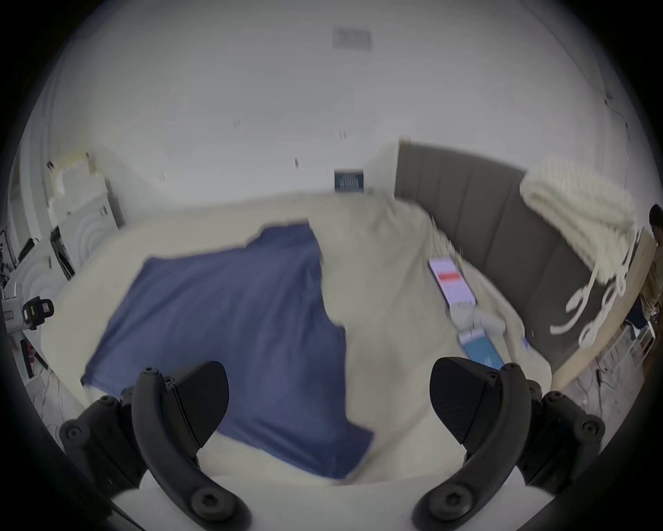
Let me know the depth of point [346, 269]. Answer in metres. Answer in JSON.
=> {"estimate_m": 0.492}
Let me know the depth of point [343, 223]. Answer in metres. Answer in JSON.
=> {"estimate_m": 0.708}
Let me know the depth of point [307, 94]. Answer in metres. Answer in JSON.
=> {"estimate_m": 0.809}
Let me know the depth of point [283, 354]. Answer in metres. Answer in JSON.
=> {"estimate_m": 0.313}
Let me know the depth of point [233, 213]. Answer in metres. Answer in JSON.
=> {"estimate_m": 0.860}
